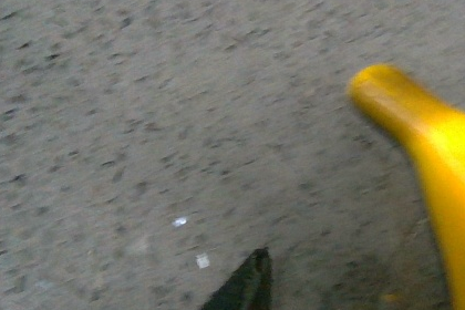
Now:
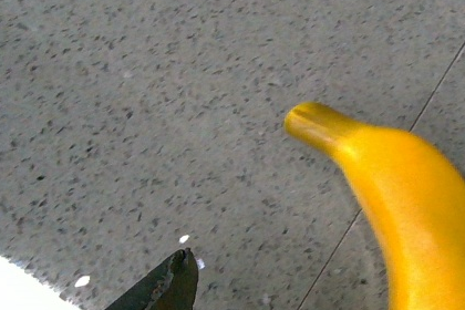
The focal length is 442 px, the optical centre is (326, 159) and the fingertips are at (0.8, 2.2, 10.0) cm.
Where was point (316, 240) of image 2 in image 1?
[364, 251]
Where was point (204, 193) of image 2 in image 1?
[221, 158]
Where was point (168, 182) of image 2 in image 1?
[171, 132]
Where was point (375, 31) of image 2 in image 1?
[455, 5]
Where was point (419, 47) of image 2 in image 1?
out of view
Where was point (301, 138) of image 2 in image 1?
[364, 112]
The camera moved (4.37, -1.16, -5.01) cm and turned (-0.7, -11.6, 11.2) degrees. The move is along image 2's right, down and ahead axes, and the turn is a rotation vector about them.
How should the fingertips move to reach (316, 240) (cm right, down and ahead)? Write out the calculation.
Match in image 1: (364, 251)
Lens distortion: small
Without the rotation = (364, 251) rotated by (0.7, 11.6, -11.2) degrees = (474, 231)
Disparity in x = 474 - 316 = 158 px
Pixels from centre = 474 - 326 = 148 px
Depth = (focal length * move right - pixels from centre * move ahead) / disparity = (442 * 4.37 - 148 * (-5.01)) / 158 = (1931.54 - (-741.48)) / 158 = 2673.02 / 158 = 16.9 cm
Right of the camera = (x - centre x) * depth / focal length = (316 - 326) * 16.9 / 442 = -0.4 cm
Down from the camera = (y - centre y) * depth / focal length = (240 - 159) * 16.9 / 442 = 3.1 cm
Offset = (right, down, depth) - fingertips = (-0.4, 3.1, 16.9) - (0.8, 2.2, 10.0) = (-1.2, 0.9, 6.9) cm
If I closed now, would that point be between the fingertips? no
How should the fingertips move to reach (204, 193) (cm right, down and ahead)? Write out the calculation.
Match in image 1: (221, 158)
Lens distortion: small
Without the rotation = (221, 158) rotated by (0.7, 11.6, -11.2) degrees = (313, 164)
Disparity in x = 313 - 204 = 109 px
Pixels from centre = 313 - 326 = -13 px
Depth = (focal length * move right - pixels from centre * move ahead) / disparity = (442 * 4.37 - (-13) * (-5.01)) / 109 = (1931.54 - 65.13) / 109 = 1866.41 / 109 = 17.1 cm
Right of the camera = (x - centre x) * depth / focal length = (204 - 326) * 17.1 / 442 = -4.7 cm
Down from the camera = (y - centre y) * depth / focal length = (193 - 159) * 17.1 / 442 = 1.3 cm
Offset = (right, down, depth) - fingertips = (-4.7, 1.3, 17.1) - (0.8, 2.2, 10.0) = (-5.5, -0.9, 7.1) cm
If I closed now, would that point be between the fingertips? no
